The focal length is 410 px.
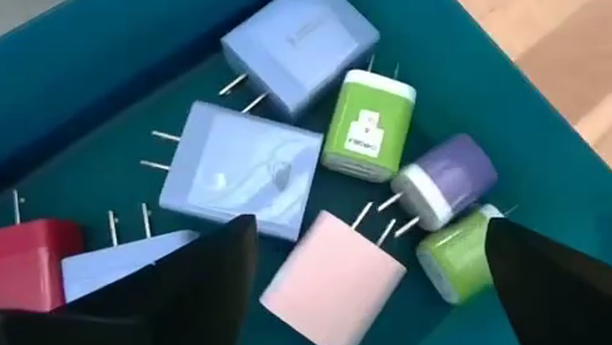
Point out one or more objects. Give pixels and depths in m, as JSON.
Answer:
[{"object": "purple adapter", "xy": [448, 177], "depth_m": 0.166}, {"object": "pink adapter", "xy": [335, 290], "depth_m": 0.157}, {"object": "red adapter", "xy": [3, 264], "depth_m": 0.154}, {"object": "green adapter", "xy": [368, 128], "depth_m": 0.167}]

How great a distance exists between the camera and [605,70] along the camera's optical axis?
0.216 m

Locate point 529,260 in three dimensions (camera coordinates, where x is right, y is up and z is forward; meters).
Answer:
(0.047, -0.018, 0.082)

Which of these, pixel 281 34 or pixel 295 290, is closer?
pixel 295 290

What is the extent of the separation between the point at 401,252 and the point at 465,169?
50 mm

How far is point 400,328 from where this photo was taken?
0.182m

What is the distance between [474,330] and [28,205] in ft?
0.662

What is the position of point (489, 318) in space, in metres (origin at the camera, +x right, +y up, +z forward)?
(0.078, -0.062, 0.169)

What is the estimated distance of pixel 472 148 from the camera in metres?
0.171

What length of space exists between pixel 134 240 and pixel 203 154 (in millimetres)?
52

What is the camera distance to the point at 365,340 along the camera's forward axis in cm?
18.0

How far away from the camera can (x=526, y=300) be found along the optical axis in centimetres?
8.4

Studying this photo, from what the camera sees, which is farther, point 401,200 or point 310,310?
point 401,200

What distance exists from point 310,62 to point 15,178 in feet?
0.455

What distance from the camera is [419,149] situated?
0.653ft

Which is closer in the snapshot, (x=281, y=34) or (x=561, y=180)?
(x=561, y=180)

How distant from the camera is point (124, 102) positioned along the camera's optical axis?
19.1cm

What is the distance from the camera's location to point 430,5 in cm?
15.1
